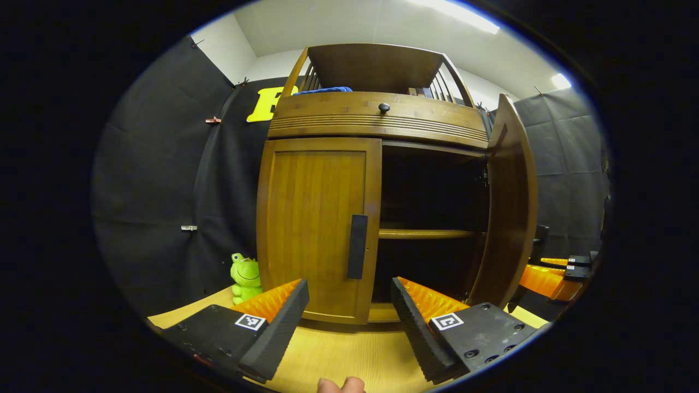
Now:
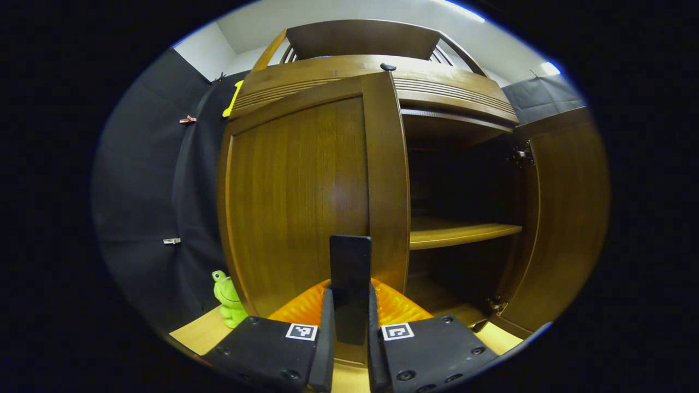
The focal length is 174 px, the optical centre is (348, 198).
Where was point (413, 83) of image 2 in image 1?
[402, 121]
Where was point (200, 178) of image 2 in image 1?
[223, 174]
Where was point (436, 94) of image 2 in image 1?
[418, 129]
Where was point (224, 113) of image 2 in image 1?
[248, 119]
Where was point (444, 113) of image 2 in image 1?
[424, 144]
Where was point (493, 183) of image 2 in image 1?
[466, 197]
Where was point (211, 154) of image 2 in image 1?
[235, 154]
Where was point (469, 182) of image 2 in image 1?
[450, 195]
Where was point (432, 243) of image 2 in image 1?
[401, 235]
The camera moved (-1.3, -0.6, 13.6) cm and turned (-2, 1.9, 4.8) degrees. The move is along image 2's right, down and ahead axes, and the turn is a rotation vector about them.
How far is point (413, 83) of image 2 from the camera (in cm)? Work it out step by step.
Same point in image 1: (402, 121)
Lens distortion: too large to triangulate
Estimated depth ≈ 22.5 cm
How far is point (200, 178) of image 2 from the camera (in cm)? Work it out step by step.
Same point in image 1: (223, 174)
Lens distortion: too large to triangulate
Estimated depth ≈ 63.2 cm
